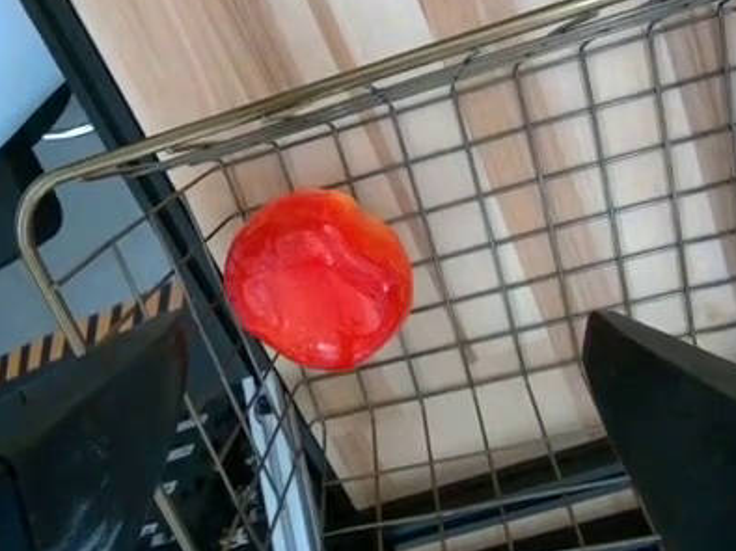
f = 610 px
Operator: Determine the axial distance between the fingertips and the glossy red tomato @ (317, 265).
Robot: 12.0 cm
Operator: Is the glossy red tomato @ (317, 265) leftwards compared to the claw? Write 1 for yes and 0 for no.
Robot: 1
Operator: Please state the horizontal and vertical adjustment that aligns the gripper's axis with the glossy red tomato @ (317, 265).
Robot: 1.6 cm to the left and 3.7 cm down
